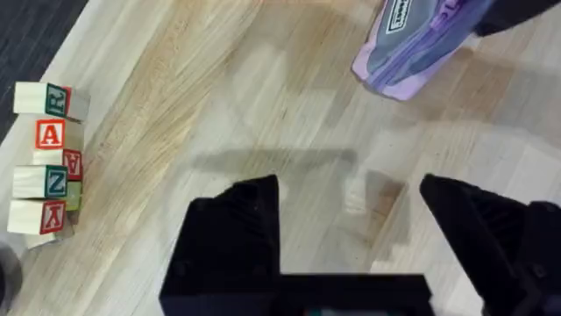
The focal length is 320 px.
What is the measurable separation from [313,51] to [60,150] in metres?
0.281

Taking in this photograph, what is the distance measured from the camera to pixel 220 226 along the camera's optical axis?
0.475ft

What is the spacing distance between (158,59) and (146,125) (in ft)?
0.245

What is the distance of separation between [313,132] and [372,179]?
0.260ft

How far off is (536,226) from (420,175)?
0.604ft

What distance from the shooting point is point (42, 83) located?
0.297 meters

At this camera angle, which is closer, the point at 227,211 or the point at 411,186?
the point at 227,211

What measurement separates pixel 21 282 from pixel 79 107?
197mm

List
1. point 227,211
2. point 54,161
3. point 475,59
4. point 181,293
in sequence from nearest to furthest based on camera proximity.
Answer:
point 181,293 < point 227,211 < point 54,161 < point 475,59

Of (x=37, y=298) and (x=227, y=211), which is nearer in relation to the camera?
(x=227, y=211)

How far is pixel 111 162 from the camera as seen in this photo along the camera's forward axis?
1.142 feet

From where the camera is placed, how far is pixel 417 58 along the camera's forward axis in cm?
27.2

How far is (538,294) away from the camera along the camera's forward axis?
0.414ft

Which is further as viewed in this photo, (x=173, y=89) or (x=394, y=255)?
(x=173, y=89)

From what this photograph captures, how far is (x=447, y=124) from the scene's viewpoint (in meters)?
0.336

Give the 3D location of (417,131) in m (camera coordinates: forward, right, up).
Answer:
(0.337, 0.147, 0.032)

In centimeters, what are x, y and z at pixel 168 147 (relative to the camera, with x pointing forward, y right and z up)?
(34.7, -11.9, 1.5)

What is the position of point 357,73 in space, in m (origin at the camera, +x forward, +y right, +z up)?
(0.337, 0.084, 0.093)

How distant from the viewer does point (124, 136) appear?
0.350 meters

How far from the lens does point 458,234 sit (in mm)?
171

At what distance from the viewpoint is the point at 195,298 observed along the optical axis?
0.115 m

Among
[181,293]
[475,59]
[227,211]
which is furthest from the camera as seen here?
[475,59]

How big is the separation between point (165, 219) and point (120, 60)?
0.185 m
